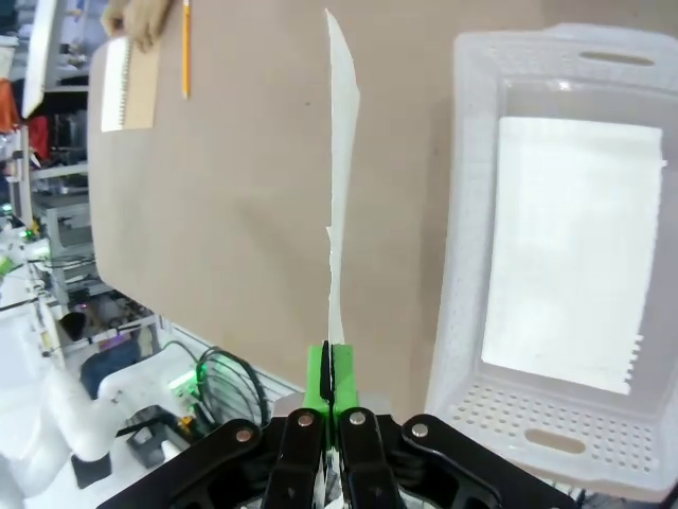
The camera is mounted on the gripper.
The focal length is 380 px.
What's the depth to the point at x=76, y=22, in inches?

Around 116.2 in.

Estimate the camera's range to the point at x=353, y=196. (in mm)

Looks like 372 mm.

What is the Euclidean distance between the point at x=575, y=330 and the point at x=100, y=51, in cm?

Approximately 105.4 cm.

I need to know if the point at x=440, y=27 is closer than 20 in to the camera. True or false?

true

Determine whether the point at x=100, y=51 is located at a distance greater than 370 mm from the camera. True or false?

true

